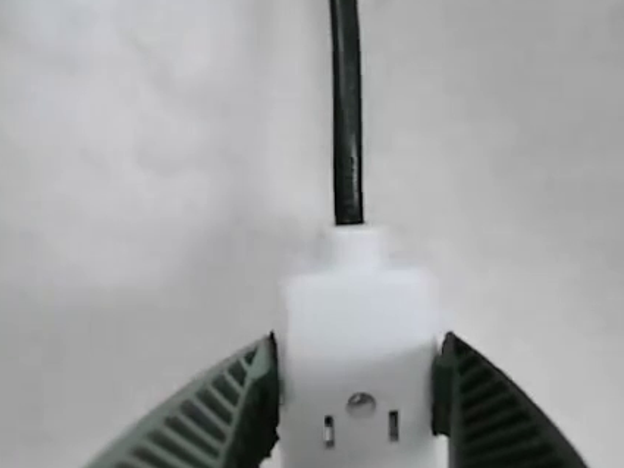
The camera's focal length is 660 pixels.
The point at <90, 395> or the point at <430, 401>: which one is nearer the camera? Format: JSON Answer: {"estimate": "point at <430, 401>"}
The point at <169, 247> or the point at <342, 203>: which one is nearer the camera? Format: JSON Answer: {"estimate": "point at <342, 203>"}
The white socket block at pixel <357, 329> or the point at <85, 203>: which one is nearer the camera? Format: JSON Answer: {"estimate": "white socket block at pixel <357, 329>"}
